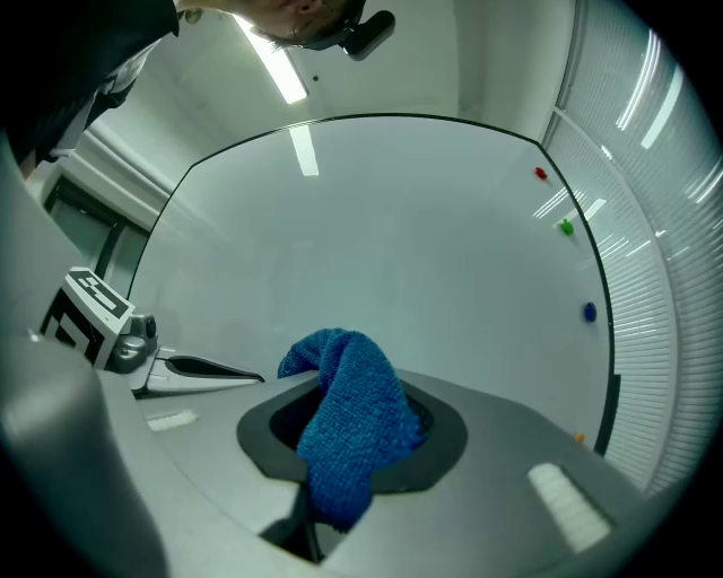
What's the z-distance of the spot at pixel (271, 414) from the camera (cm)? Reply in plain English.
The range from the camera to the spot at pixel (271, 414) is 5.0 centimeters.
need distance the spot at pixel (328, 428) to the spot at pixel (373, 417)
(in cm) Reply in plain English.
The estimated distance from the spot at pixel (373, 417) to the spot at pixel (328, 428) is 1.8 centimeters.
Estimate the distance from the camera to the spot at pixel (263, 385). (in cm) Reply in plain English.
In this image, the depth of the spot at pixel (263, 385) is roughly 6.9 centimeters.
